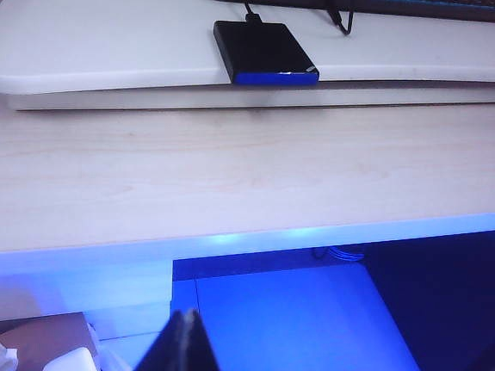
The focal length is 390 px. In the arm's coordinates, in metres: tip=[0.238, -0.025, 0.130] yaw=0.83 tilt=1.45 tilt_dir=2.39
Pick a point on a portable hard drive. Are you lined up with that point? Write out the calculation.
Portable hard drive: at (264, 53)
Going straight down, the gripper lands: below the picture
Offset right in the picture ≈ 0.045 m
Offset up in the picture ≈ 0.307 m
Picture right, in the arm's axes = (cos(yaw), sin(yaw)) = (cos(0.83), sin(0.83)) = (0.675, 0.738)
Picture up, in the arm's axes = (-sin(yaw), cos(yaw)) = (-0.738, 0.675)
Move = offset right × picture right + offset up × picture up = 0.045 × (0.675, 0.738) + 0.307 × (-0.738, 0.675) = (-0.196, 0.240) m
Goal = tip + move = (0.238, -0.025) + (-0.196, 0.240) = (0.042, 0.215) m
Length of the move = √((-0.196)² + 0.240²) = 0.310 m
Lined up (within 0.02 m)? 0.310 ≥ 0.02, so no
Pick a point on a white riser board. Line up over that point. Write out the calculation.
White riser board: at (100, 35)
Going straight down, the gripper lands: below the picture
Offset right in the picture ≈ -0.116 m
Offset up in the picture ≈ 0.333 m
Picture right, in the arm's axes = (cos(yaw), sin(yaw)) = (cos(0.83), sin(0.83)) = (0.675, 0.738)
Picture up, in the arm's axes = (-sin(yaw), cos(yaw)) = (-0.738, 0.675)
Move = offset right × picture right + offset up × picture up = -0.116 × (0.675, 0.738) + 0.333 × (-0.738, 0.675) = (-0.324, 0.139) m
Goal = tip + move = (0.238, -0.025) + (-0.324, 0.139) = (-0.086, 0.114) m
Length of the move = √((-0.324)² + 0.139²) = 0.353 m
Lined up already (within 0.02 m)? 0.353 ≥ 0.02, so no
